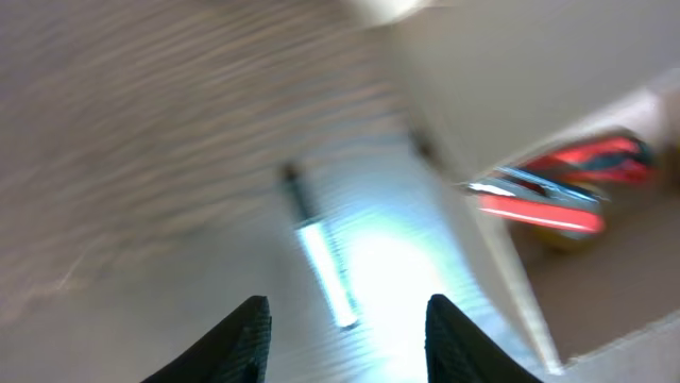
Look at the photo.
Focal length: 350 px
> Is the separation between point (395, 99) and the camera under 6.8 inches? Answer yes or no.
no
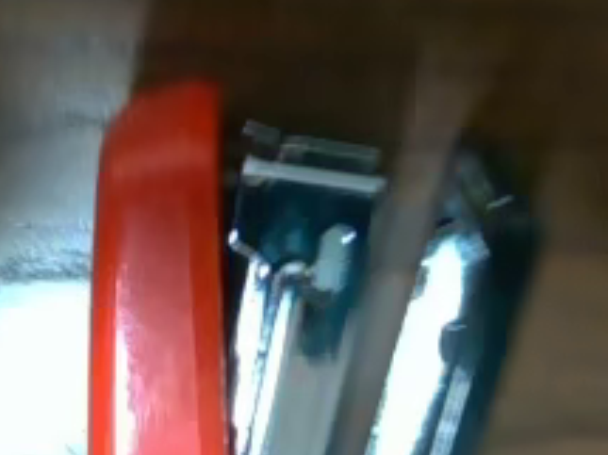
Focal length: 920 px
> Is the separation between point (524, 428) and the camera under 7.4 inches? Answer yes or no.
yes
